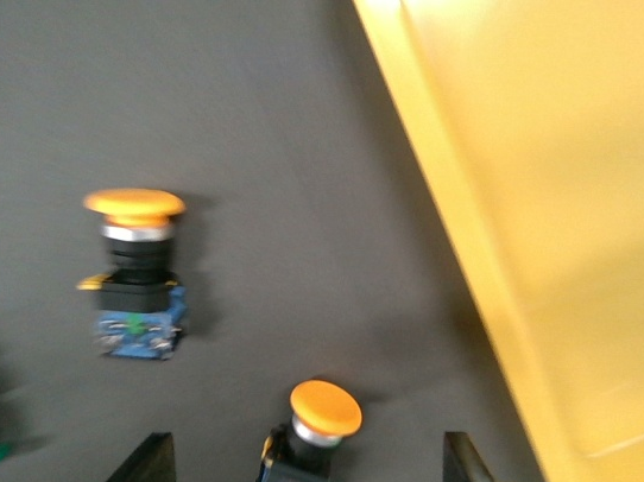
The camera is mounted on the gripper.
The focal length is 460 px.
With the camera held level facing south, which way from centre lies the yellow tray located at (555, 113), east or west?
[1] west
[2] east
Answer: [1] west
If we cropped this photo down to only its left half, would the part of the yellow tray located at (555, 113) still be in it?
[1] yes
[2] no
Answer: [2] no
